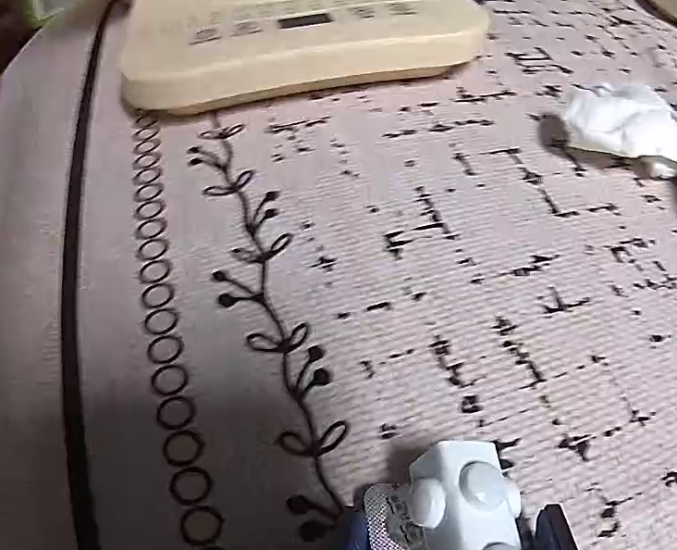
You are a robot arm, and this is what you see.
**Need depth of the spot at pixel (332, 369) from the camera. Answer in millimetres.**
152mm.

**closer one? the spot at pixel (251, 404) / the spot at pixel (616, 216)**
The spot at pixel (251, 404).

**Quick check: how far is the spot at pixel (481, 306) from the spot at pixel (19, 380) in millimetres?**
140mm.

